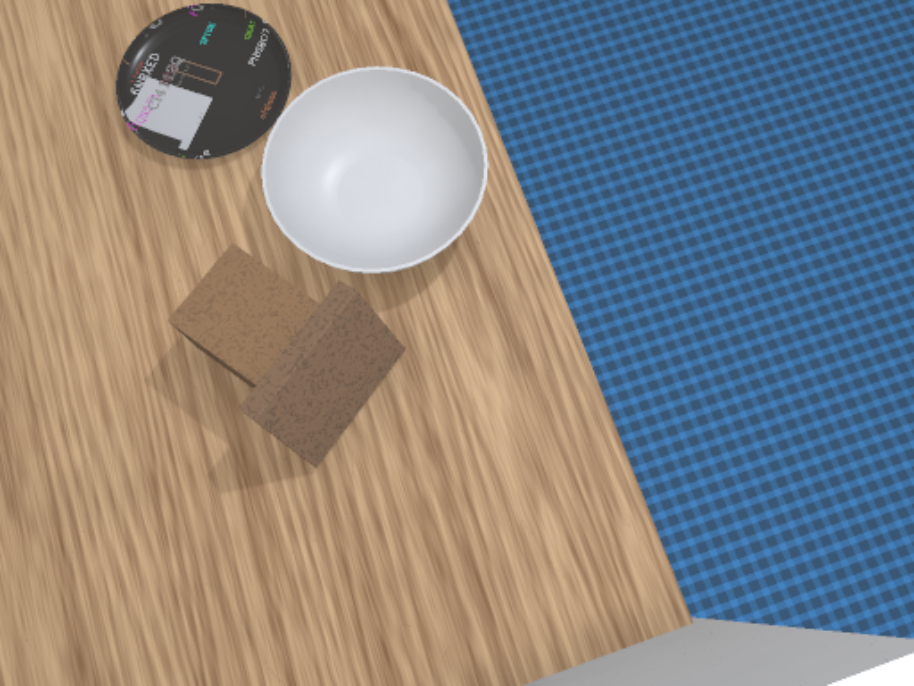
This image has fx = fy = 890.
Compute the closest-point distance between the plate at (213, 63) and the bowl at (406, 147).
3.8 centimeters
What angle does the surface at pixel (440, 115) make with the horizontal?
57 degrees
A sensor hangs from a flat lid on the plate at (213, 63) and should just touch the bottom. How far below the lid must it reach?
1.2 centimeters
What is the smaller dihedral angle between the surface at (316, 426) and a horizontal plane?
66 degrees
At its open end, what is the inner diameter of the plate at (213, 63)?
15.8 centimeters
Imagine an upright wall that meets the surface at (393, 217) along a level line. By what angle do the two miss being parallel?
90 degrees
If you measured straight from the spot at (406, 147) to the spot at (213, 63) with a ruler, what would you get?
20.3 centimeters
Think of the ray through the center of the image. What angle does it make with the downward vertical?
16 degrees
